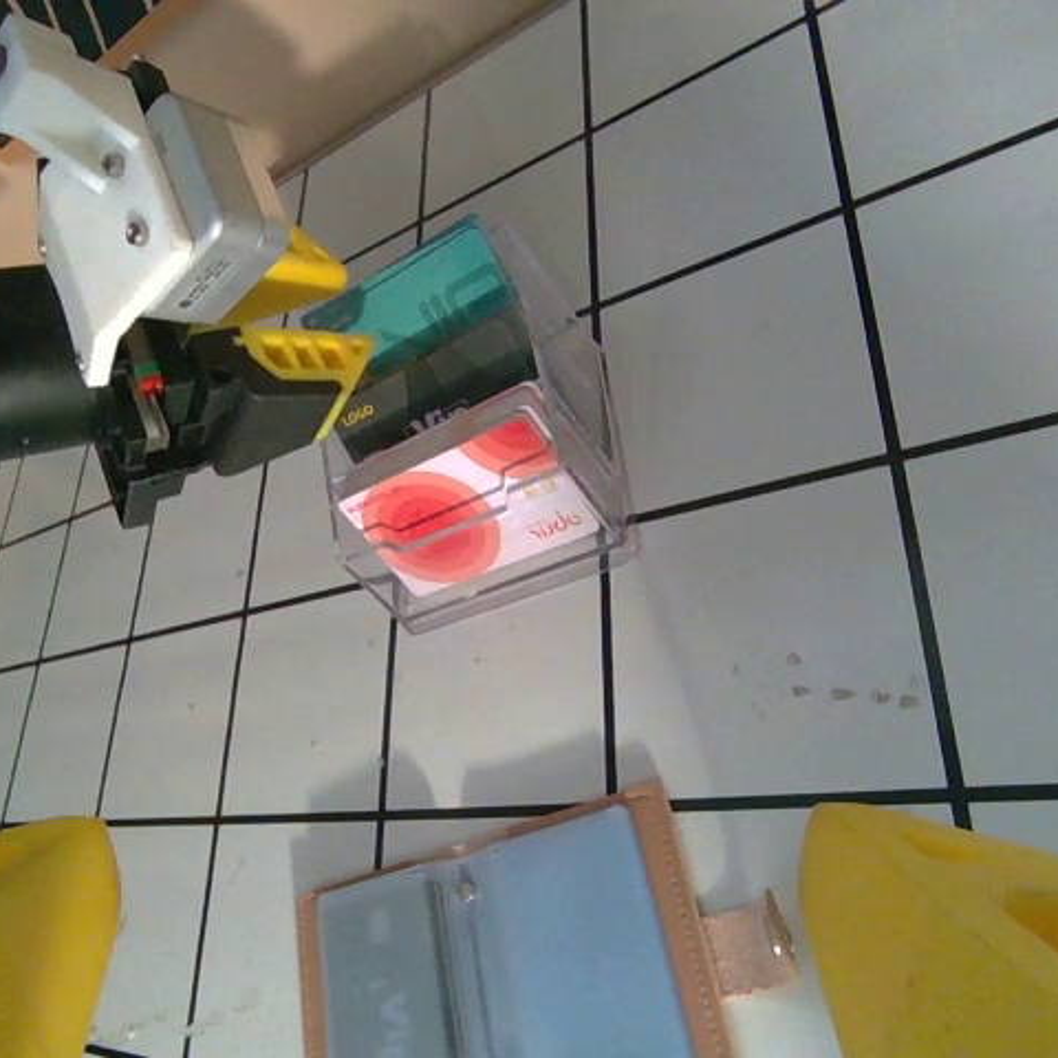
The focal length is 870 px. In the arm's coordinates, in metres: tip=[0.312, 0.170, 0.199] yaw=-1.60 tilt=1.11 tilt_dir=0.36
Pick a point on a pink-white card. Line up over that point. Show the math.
Pink-white card: pixel (457, 512)
Where the gripper would land: (897, 949)
Error right in the image ≈ -0.102 m
Error up in the image ≈ 0.150 m
Image right, in the arm's axes = (cos(yaw), sin(yaw)) = (cos(-1.60), sin(-1.60)) = (-0.029, -1.000)
Image up, in the arm's axes = (-sin(yaw), cos(yaw)) = (1.000, -0.029)
Move = error right × image right + error up × image up = -0.102 × (-0.029, -1.000) + 0.150 × (1.000, -0.029) = (0.153, 0.098) m
Goal = tip + move = (0.312, 0.170) + (0.153, 0.098) = (0.465, 0.268) m
Length of the move = √(0.153² + 0.098²) = 0.182 m
Already lined up (within 0.02 m)? 0.182 ≥ 0.02, so no
